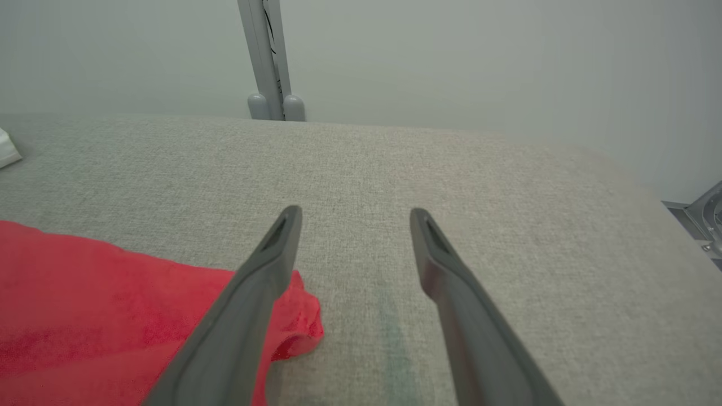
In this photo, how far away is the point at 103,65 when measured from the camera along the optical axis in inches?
19.54

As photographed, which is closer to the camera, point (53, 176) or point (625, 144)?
point (53, 176)

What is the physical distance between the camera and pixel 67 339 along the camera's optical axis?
0.107 meters

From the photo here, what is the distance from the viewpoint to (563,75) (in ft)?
1.524

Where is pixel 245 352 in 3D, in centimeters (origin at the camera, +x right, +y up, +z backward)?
(-2.4, -3.3, -5.8)

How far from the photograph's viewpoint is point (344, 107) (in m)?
0.542

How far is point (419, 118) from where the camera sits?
54.8 cm

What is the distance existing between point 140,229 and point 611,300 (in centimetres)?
28.4

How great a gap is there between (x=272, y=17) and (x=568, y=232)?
49.2cm

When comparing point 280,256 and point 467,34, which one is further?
point 467,34

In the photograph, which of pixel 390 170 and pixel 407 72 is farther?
pixel 407 72

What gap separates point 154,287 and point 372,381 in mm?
110

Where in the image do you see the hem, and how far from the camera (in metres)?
[304, 330], 0.122 metres

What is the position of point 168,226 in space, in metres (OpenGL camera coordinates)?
(-0.118, -0.016, -0.167)

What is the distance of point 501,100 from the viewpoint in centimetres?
50.8

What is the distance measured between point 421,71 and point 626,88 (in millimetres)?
374

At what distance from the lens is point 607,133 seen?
21.22 inches

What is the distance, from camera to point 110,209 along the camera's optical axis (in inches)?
6.85
